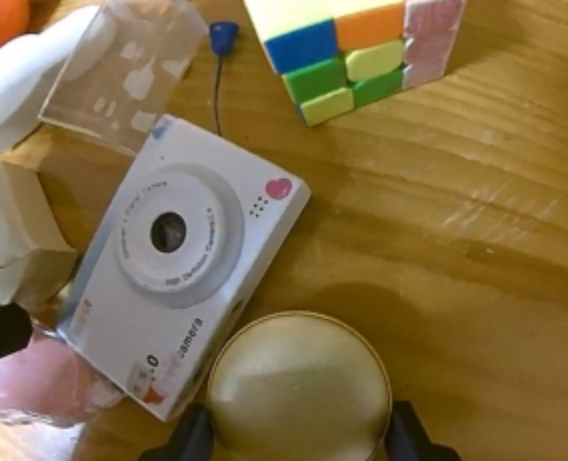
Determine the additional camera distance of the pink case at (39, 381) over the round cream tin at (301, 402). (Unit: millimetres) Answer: About 26 mm.
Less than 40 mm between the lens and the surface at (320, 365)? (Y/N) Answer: N.
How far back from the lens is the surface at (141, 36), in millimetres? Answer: About 159 mm.
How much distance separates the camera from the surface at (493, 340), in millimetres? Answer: About 121 mm.
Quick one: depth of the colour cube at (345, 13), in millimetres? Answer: About 86 mm.
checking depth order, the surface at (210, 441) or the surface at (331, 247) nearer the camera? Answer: The surface at (210, 441).
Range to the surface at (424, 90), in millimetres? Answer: About 136 mm.
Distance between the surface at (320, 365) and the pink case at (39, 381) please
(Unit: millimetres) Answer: About 110 mm.
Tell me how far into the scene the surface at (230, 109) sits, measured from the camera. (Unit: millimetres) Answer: About 149 mm.
